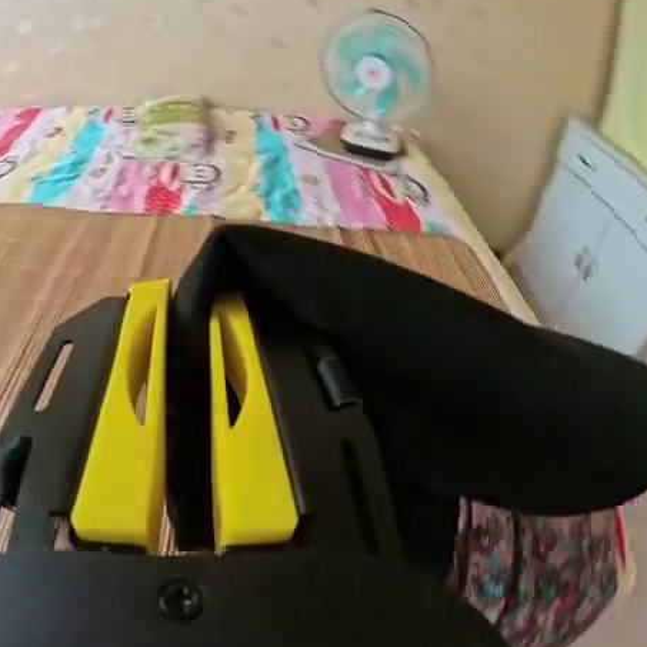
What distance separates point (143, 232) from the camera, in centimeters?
Around 80.0 centimeters.

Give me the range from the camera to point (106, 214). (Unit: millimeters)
Roughly 809 millimeters from the viewpoint.

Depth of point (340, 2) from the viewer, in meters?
I'd say 1.183 meters.

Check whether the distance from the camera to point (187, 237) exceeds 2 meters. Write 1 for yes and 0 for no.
0

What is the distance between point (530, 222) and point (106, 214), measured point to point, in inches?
It comes to 78.8 inches.

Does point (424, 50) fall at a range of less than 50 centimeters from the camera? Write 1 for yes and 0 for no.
0

